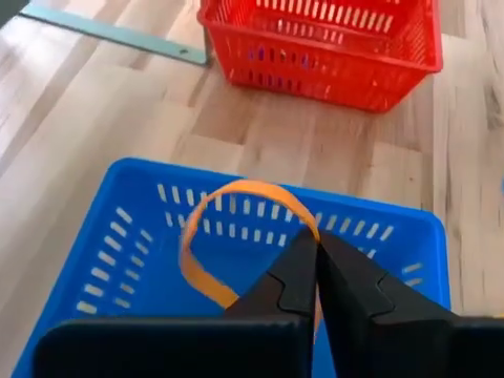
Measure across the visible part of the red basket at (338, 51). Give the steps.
True size ~ 14.4 cm
Edges: (217, 55), (441, 55)
Size in pixels = 441 - 217 = 224 px
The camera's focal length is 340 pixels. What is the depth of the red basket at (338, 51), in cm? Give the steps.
Depth = focal length * true size / size in pixels = 340 * 14.4 / 224 = 21.9 cm
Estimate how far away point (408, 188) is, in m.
0.230
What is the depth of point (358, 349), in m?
0.065
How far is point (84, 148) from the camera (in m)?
0.219
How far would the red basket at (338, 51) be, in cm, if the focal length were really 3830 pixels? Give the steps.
Depth = focal length * true size / size in pixels = 3830 * 14.4 / 224 = 246.2 cm
